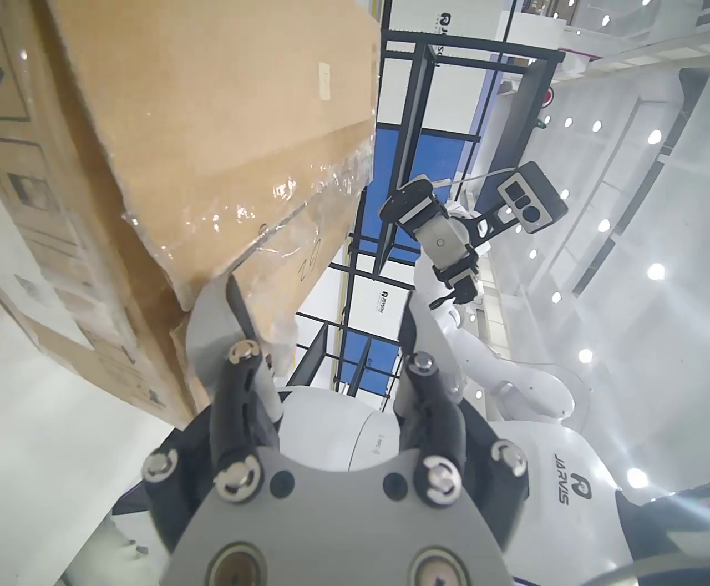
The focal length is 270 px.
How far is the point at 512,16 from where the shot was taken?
1843 millimetres

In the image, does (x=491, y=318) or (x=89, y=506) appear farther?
(x=491, y=318)

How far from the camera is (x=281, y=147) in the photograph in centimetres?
14.5

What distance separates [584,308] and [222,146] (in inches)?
208.46

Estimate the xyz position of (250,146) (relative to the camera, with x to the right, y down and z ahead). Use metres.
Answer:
(-0.041, -0.070, 0.121)

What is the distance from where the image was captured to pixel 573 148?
4298 mm

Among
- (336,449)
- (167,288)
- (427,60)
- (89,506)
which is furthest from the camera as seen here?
(427,60)

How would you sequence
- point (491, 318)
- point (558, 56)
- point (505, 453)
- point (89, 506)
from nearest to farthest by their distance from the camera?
point (505, 453)
point (89, 506)
point (558, 56)
point (491, 318)

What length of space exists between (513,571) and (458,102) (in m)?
3.07

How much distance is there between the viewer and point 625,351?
3093mm

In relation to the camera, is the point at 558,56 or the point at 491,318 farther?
the point at 491,318

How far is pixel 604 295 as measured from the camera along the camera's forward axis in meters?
3.58

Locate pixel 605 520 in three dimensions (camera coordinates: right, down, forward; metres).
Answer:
(0.362, 0.302, 0.312)

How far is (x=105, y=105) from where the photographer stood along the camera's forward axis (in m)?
0.06

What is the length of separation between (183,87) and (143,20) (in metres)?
0.02

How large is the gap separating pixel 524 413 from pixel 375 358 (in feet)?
9.17

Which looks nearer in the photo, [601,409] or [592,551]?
[592,551]

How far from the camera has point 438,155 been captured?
265.1 centimetres

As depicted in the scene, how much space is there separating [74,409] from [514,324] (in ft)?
18.33

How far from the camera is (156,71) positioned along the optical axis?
6.9cm

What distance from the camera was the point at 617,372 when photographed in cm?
313.6

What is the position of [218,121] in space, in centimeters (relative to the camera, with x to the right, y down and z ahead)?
(-4.7, -6.8, 9.9)

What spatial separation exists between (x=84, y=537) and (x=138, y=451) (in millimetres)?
105
